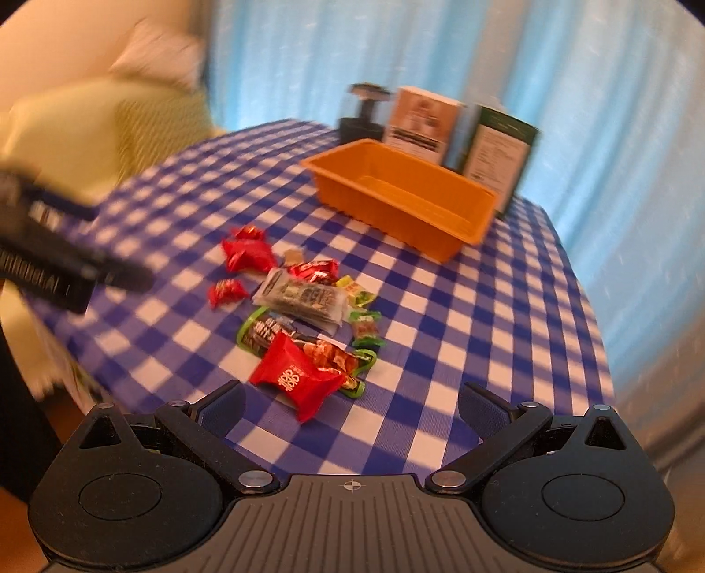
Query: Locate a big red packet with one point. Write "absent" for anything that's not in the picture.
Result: (x=300, y=378)
